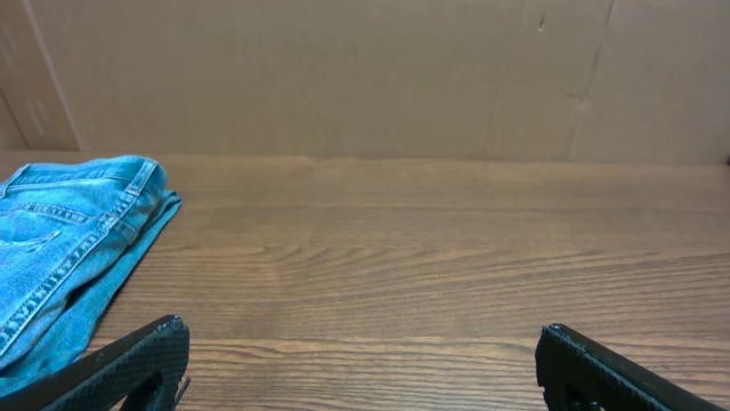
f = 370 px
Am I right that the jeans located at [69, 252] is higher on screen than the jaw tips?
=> yes
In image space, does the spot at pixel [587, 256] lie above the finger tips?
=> yes
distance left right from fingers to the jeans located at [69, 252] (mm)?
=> 244 to the left
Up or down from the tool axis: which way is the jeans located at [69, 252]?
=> down
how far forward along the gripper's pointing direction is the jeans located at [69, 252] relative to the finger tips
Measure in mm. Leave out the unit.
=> 182
